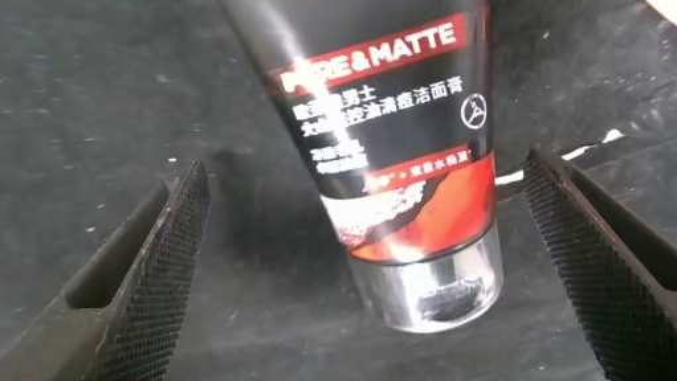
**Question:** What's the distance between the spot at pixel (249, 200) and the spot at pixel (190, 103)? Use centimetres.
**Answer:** about 3.9 cm

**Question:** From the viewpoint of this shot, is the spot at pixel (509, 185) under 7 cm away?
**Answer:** no

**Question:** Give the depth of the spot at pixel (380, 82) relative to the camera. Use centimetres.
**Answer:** about 10.4 cm

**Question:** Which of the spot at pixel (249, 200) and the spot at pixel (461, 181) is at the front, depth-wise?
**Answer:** the spot at pixel (461, 181)

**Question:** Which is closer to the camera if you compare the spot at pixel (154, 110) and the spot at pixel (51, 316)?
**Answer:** the spot at pixel (51, 316)

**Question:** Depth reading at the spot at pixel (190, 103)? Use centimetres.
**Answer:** about 12.3 cm

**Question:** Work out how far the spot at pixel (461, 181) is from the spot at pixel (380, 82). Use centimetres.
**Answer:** about 3.3 cm

